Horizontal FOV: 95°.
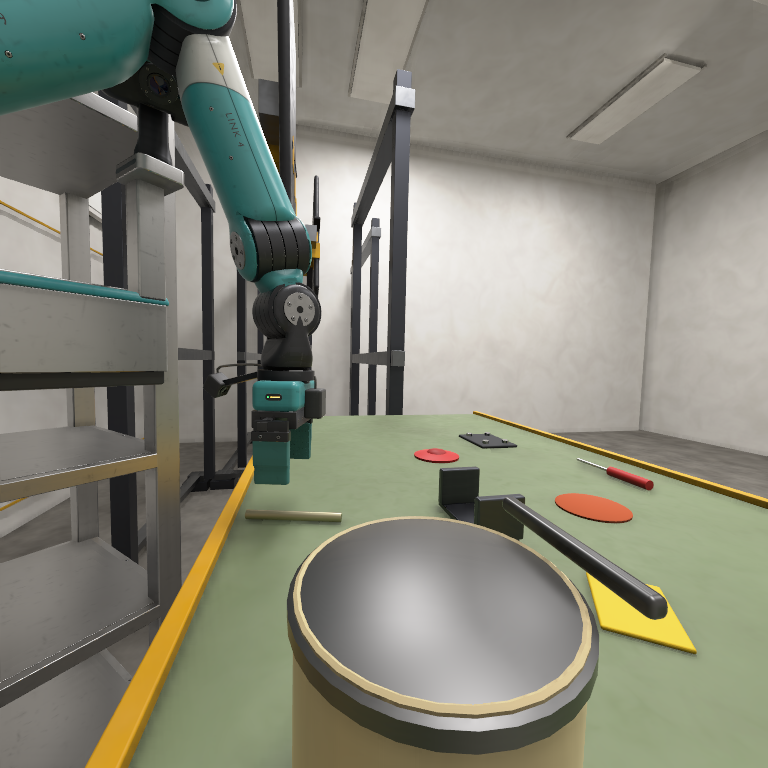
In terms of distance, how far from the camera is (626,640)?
0.272m

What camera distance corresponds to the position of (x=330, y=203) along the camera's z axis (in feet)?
14.881

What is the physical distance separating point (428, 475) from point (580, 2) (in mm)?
4196

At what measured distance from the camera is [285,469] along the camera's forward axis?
39.1 cm

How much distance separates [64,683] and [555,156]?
646.6 cm

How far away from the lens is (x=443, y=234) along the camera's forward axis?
490.2cm

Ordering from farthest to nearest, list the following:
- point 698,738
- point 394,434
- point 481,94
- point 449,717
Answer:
point 481,94
point 394,434
point 698,738
point 449,717

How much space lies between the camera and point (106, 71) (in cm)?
30.8

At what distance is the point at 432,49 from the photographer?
3289mm

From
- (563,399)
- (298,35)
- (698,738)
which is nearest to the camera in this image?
(698,738)

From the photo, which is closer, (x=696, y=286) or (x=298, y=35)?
(x=298, y=35)

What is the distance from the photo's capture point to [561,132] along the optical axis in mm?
4421

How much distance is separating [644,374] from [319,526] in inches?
278.32

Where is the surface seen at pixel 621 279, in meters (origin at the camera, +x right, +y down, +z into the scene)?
(3.806, -1.675, 5.612)

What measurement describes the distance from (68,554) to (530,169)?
6.278m

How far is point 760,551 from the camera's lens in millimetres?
410

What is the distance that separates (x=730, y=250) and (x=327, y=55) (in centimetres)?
556.5

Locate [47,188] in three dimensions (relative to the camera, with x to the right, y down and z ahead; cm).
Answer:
(-68.7, -39.9, 71.5)

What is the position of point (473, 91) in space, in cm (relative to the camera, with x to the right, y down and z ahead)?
(96.8, -316.3, 378.6)

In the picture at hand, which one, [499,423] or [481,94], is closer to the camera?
[499,423]

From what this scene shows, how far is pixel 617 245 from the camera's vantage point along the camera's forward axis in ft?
18.211

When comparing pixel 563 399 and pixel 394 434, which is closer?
pixel 394 434

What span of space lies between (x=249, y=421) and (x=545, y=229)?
5061mm
